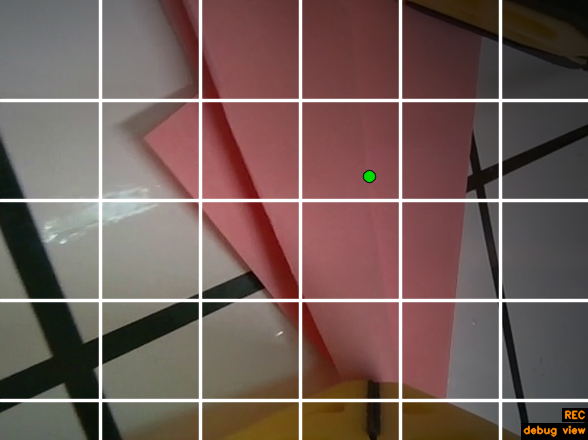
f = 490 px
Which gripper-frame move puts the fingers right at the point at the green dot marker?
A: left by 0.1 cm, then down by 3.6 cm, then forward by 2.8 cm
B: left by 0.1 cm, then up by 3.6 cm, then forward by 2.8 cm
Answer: B
